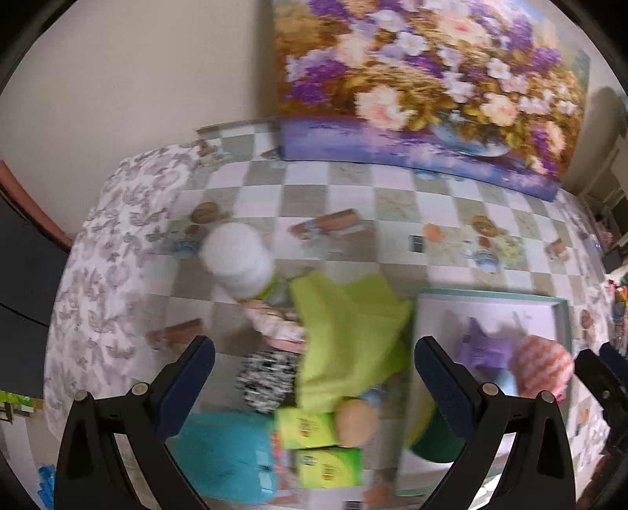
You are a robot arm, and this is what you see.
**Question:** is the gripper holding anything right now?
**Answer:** No, nothing held

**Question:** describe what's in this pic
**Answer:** Two black grippers reach over a table with a checkered cloth holding a lime-green cloth, green-yellow boxes, a turquoise item and a white tray of colorful objects, with a floral painting propped at the back.

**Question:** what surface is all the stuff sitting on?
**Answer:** Table with a patterned, checkered cloth

**Question:** Which one is deeper in the image, the point at (127, 297) or the lime-green cloth located at (349, 328)?
**Answer:** point at (127, 297)

